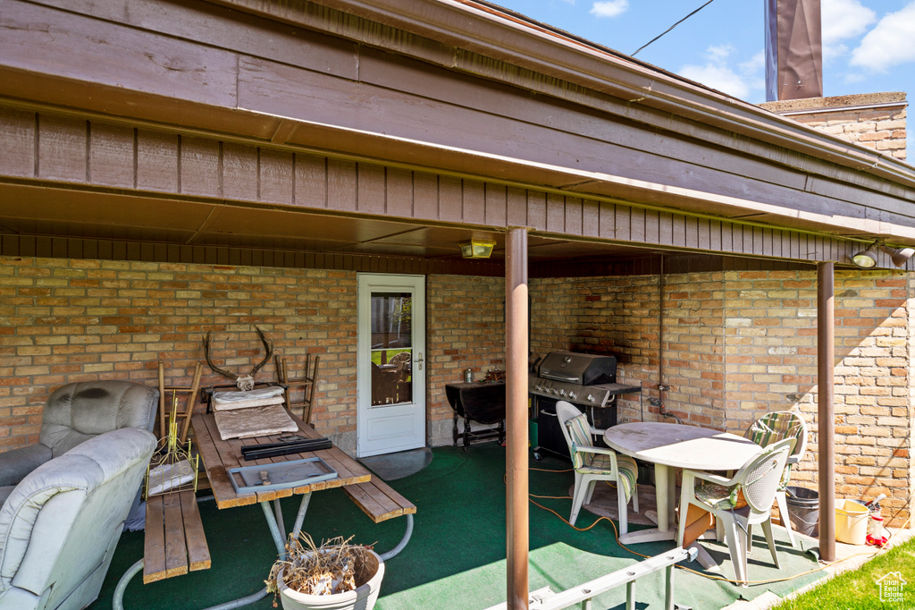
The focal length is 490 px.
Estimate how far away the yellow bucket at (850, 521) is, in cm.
380.9
